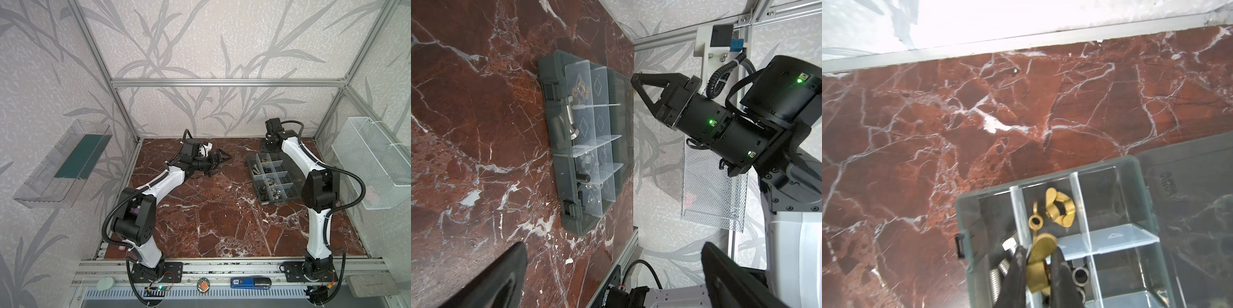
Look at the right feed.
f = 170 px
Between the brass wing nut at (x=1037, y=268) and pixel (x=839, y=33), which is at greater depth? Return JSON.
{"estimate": "pixel (x=839, y=33)"}
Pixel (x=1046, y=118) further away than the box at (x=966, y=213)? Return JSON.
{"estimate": true}
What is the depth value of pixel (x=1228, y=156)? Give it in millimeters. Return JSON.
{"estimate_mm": 200}
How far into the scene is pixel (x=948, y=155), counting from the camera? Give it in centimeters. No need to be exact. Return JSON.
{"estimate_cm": 25}
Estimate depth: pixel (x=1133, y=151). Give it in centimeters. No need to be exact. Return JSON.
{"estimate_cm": 22}
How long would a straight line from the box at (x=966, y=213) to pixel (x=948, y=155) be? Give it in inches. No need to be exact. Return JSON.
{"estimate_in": 4}
